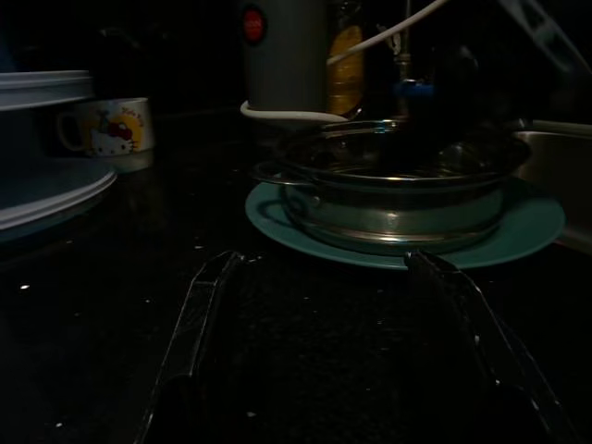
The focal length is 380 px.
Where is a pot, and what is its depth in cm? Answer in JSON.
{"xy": [363, 193], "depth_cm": 21.3}
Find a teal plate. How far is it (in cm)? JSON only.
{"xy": [533, 222], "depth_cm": 23.2}
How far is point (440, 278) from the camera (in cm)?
8.6
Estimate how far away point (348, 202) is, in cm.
22.0
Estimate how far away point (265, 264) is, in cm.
23.7
